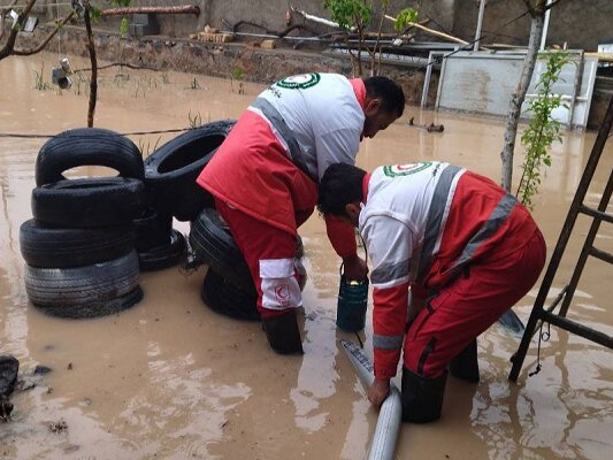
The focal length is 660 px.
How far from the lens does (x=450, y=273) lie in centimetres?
291

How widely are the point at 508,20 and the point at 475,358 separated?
457 inches

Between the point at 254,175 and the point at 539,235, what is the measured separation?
141 cm

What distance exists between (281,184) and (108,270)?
124cm

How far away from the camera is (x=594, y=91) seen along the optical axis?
1067 cm

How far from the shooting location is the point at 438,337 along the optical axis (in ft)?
9.56

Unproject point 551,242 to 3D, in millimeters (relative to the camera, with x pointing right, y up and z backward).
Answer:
(2057, -101, -5532)

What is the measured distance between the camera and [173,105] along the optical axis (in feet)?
39.6

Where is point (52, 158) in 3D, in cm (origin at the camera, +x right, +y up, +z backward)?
(-155, 44, -399)

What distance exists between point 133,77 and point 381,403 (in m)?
13.9

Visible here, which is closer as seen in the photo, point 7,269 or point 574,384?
point 574,384

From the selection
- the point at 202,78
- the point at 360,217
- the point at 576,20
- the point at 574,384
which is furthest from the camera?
the point at 202,78

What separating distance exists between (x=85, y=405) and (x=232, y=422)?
688 mm

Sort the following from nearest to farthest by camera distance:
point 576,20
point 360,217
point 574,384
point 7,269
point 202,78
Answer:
point 360,217 < point 574,384 < point 7,269 < point 576,20 < point 202,78

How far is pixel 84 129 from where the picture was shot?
162 inches

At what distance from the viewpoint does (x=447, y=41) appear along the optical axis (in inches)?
526

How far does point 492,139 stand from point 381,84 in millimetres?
7013

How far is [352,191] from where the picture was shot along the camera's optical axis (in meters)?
2.92

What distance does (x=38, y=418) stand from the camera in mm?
2897

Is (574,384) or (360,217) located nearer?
(360,217)

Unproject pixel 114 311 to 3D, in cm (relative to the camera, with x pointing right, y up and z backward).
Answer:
(-116, -49, -396)

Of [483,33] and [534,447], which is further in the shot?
[483,33]

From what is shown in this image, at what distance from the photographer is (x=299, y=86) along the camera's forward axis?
3.51m
